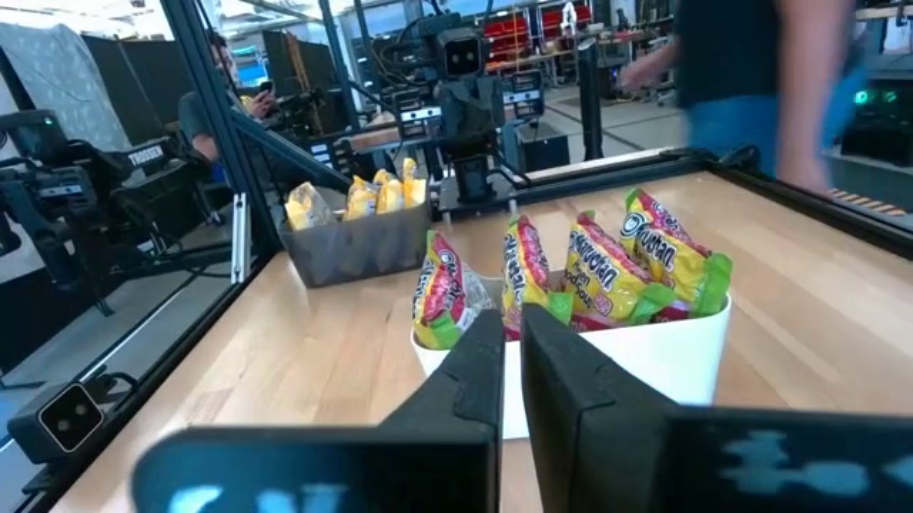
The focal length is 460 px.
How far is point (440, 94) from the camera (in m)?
0.55
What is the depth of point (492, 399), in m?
0.07
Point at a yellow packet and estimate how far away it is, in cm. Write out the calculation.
Position in the image: (308, 213)
Edge pixels: (285, 211), (324, 201)
Apparent span = √((324 - 285)² + (211 - 201)²) = 40 px
Actual span ≈ 5.0 cm
Distance from the camera = focal length × actual span / apparent span = 460 × 5.0 / 40 = 57.5 cm
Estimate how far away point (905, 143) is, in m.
3.05
